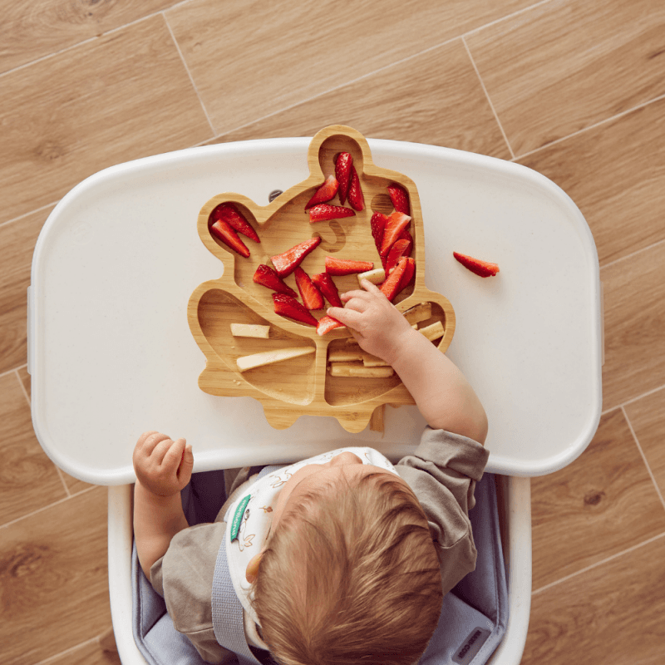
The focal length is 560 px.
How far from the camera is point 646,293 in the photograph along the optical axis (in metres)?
1.25

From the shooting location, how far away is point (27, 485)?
1198 mm

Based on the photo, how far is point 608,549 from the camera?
1261 millimetres

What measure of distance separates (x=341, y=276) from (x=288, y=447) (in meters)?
0.23

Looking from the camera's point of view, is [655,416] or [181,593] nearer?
[181,593]

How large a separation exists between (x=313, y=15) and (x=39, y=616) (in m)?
1.41

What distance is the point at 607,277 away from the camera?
1249 millimetres

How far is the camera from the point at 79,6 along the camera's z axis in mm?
1178

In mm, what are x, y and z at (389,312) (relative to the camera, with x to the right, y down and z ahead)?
(68, -24, 669)

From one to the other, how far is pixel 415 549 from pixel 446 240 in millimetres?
391

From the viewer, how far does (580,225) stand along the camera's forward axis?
75 centimetres

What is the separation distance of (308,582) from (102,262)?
47 cm

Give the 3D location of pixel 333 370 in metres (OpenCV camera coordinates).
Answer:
(0.00, 0.05, 0.69)

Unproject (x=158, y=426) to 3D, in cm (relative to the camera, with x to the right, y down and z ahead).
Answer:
(-23, 12, 74)

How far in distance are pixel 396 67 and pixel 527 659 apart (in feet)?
4.34

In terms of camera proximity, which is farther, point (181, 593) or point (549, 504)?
point (549, 504)

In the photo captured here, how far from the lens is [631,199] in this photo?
124 cm

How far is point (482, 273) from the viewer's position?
735mm

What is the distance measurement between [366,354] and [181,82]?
2.73 feet

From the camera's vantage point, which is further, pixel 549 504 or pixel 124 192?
pixel 549 504

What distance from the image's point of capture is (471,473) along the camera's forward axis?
27.1 inches
